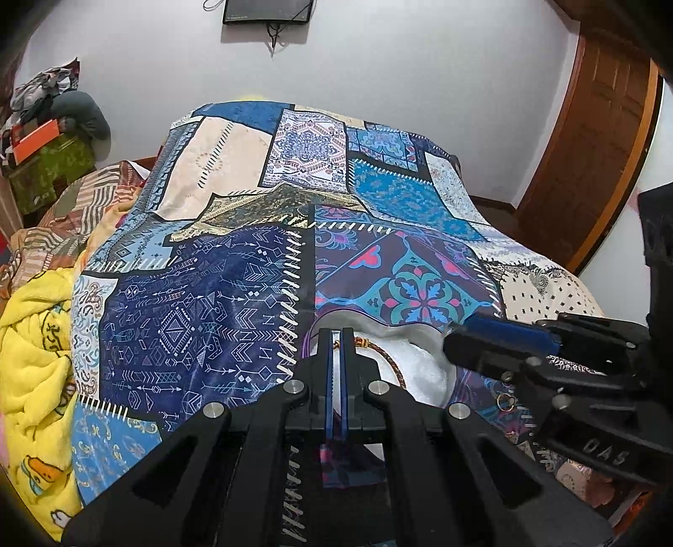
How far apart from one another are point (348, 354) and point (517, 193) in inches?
94.59

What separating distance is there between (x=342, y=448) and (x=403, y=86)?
1526 mm

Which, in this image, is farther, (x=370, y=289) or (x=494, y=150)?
(x=494, y=150)

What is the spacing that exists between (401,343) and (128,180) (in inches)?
34.78

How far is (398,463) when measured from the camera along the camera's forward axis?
48mm

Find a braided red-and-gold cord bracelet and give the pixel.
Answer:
(388,357)

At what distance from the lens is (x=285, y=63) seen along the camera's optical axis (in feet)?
3.077

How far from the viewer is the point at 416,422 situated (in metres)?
0.060

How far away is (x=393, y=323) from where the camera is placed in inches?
7.89

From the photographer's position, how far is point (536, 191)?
1.568 meters

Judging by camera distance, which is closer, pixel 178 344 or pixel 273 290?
pixel 178 344

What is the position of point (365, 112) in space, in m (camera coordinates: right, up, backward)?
(0.150, 0.863, -1.213)

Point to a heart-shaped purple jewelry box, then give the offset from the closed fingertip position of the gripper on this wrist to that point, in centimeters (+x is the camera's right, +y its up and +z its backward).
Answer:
(425, 370), offset (5.7, -2.9, -2.2)

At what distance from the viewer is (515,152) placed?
1496 millimetres

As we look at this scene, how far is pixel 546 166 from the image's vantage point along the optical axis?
1.414 m

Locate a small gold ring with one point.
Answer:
[504, 402]

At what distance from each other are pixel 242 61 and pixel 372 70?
2.152 ft

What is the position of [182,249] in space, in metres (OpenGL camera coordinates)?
(-0.156, 0.022, -0.227)

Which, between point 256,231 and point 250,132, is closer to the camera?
point 256,231

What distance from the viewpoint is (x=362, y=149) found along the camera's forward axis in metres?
0.562

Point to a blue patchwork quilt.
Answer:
(202, 315)
